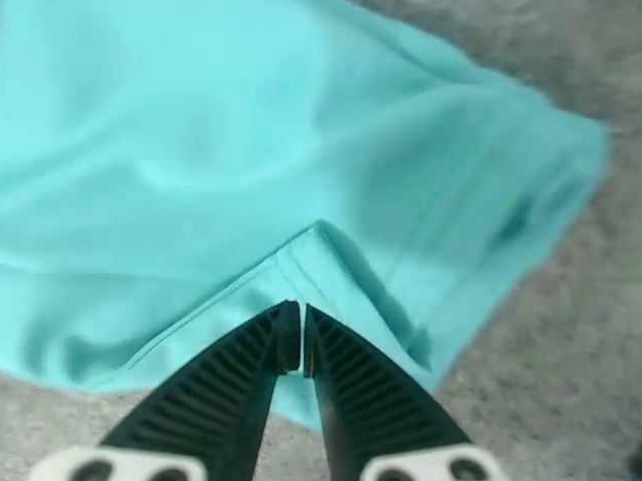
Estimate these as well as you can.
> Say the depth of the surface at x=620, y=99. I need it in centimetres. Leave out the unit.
13.9
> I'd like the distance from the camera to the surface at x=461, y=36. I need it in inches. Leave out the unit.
5.3
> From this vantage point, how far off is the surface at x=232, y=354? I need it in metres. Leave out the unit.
0.107
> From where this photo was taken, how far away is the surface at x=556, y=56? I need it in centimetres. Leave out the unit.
13.5
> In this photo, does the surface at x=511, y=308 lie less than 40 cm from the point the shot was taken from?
yes
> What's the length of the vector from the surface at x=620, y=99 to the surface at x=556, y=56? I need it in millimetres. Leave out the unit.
25
